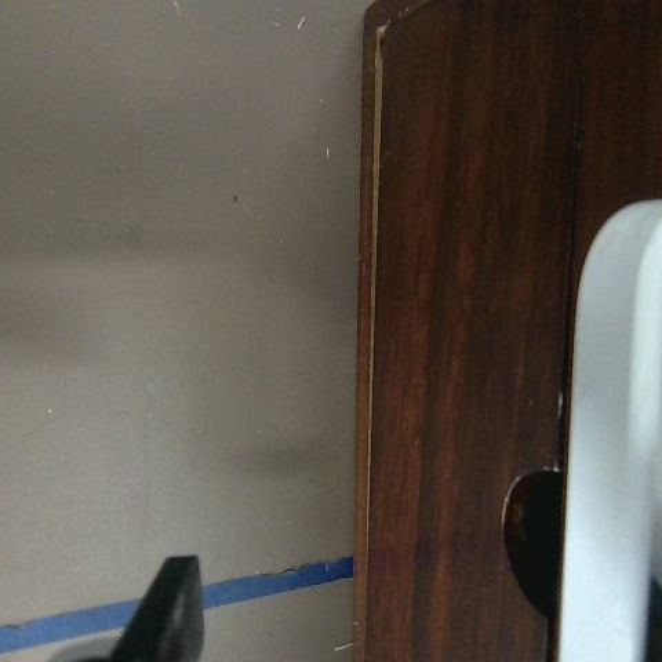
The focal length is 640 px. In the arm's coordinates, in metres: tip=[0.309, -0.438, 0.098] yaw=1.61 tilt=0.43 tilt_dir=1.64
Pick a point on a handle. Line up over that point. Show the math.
Handle: pixel (650, 331)
Where the gripper would land: (266, 461)
Gap right in the image: about 0.012 m
Gap up in the image: about 0.063 m
Image right, in the arm's axes = (cos(yaw), sin(yaw)) = (cos(1.61), sin(1.61)) = (-0.039, 0.999)
Image up, in the arm's axes = (-sin(yaw), cos(yaw)) = (-0.999, -0.039)
Move = gap right * image right + gap up * image up = 0.012 * (-0.039, 0.999) + 0.063 * (-0.999, -0.039) = (-0.063, 0.010) m
New position = tip + move = (0.309, -0.438) + (-0.063, 0.010) = (0.246, -0.428) m
Length of the move = sqrt((-0.063)^2 + 0.010^2) = 0.064 m
Lined up before the move (within 0.02 m)? 0.064 >= 0.02, so no
